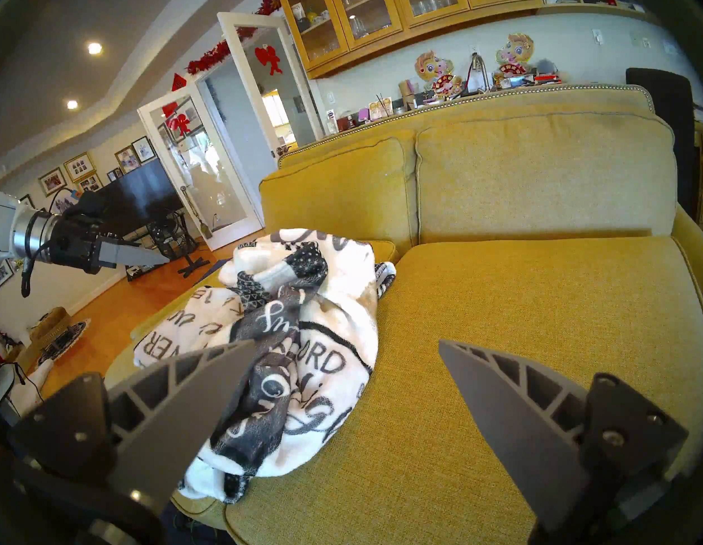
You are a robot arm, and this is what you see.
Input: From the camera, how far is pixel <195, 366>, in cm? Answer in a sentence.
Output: The distance between the lens and pixel <195, 366> is 8 cm.
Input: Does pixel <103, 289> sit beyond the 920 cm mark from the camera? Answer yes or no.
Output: no
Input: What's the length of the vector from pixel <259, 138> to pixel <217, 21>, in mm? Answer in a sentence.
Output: Between pixel <259, 138> and pixel <217, 21>, the distance is 1316 mm.
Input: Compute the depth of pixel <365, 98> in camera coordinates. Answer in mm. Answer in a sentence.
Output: Pixel <365, 98> sits 2183 mm from the camera.
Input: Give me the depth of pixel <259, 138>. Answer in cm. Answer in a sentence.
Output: Pixel <259, 138> appears at a camera distance of 309 cm.
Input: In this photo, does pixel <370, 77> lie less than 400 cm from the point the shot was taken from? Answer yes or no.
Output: yes
